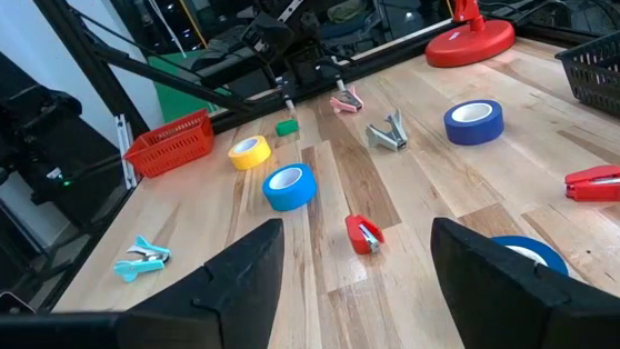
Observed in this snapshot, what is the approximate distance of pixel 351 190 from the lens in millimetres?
401

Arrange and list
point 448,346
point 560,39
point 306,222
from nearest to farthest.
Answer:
1. point 448,346
2. point 306,222
3. point 560,39

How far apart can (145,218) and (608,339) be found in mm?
575

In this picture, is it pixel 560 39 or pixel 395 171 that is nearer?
pixel 395 171

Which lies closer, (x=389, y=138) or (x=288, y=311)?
(x=288, y=311)

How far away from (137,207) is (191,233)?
0.617 ft

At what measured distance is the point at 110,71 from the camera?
691 mm

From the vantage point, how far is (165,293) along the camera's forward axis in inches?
2.54

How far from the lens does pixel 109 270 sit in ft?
1.499

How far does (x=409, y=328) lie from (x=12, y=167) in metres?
0.861

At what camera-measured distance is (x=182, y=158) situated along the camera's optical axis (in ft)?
2.200

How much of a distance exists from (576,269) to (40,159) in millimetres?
946

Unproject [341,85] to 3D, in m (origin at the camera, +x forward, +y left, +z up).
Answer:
(0.697, -0.063, 0.176)

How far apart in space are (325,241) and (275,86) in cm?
62.8

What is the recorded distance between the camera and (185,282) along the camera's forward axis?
0.224 feet

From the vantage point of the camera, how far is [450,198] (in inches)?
12.95

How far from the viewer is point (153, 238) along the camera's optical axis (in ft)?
1.580

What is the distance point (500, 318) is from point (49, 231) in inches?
135.06

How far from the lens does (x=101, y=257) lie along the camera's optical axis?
1.614 ft

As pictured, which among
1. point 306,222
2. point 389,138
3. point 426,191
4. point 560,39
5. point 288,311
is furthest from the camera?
point 560,39

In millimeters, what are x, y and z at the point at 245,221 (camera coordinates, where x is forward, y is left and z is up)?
(433, 77, -56)

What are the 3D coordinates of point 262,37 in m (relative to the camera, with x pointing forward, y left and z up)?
(0.514, 0.067, 0.197)
